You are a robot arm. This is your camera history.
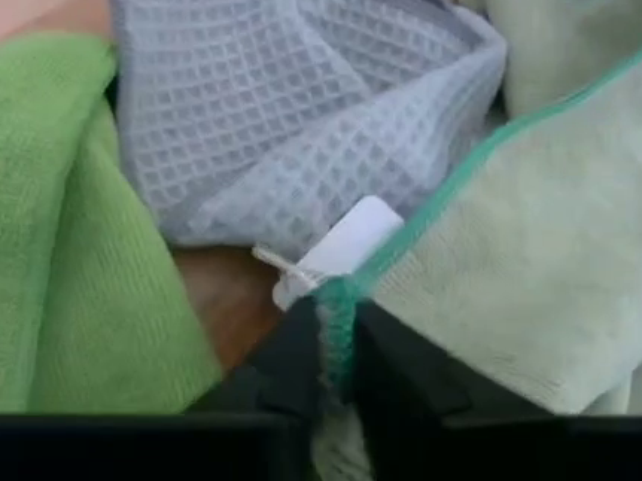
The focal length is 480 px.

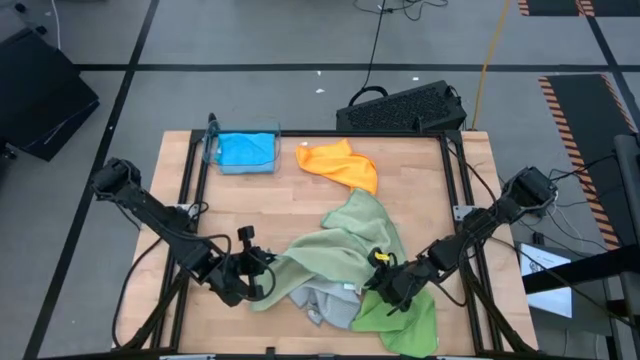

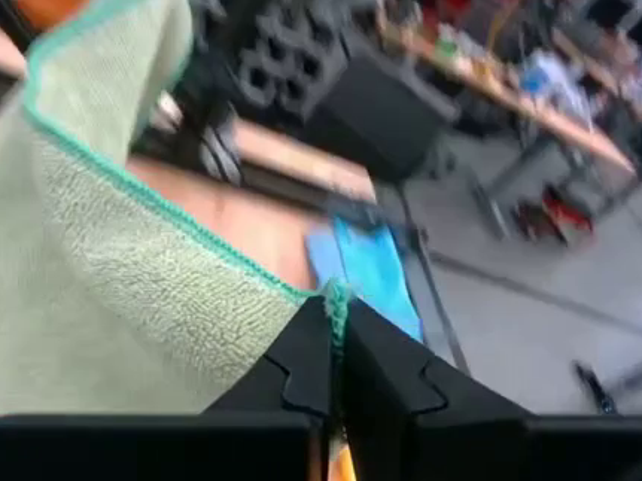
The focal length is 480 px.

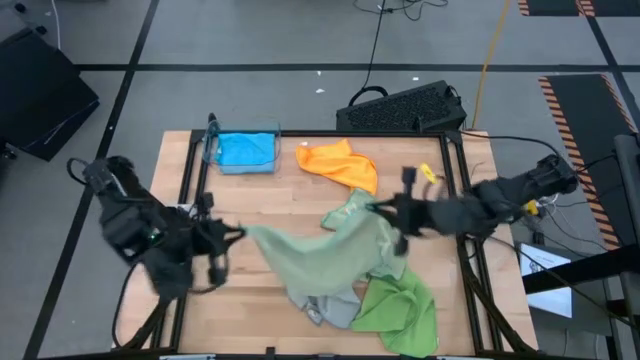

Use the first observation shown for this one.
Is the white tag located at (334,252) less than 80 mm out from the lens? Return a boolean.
false

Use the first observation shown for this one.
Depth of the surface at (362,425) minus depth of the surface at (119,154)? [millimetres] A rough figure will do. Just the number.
-57

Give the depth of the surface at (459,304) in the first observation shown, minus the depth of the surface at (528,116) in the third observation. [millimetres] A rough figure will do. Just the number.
-2363

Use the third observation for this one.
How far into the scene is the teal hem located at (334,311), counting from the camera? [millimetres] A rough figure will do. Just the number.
95

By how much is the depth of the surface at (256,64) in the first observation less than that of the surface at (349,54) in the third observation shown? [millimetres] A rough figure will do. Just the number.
2055

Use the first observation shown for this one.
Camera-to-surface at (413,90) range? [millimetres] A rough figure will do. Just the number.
179

